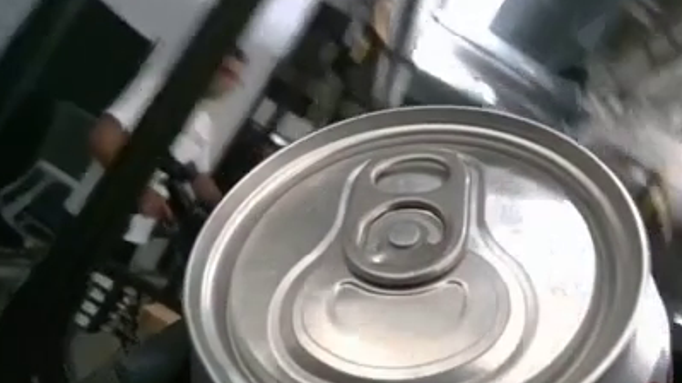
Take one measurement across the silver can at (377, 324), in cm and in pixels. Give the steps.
Physical size ≈ 6.4 cm
Edge pixels: (188, 324), (667, 324)
Apparent size = 667 − 188 = 479 px
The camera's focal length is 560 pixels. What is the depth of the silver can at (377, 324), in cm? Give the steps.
Distance from the camera = focal length × physical size ÷ apparent size = 560 × 6.4 ÷ 479 = 7.5 cm
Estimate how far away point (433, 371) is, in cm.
6.6
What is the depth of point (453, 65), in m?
4.06
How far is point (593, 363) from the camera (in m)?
0.07
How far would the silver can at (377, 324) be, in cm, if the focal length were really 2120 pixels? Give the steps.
Distance from the camera = focal length × physical size ÷ apparent size = 2120 × 6.4 ÷ 479 = 28.3 cm
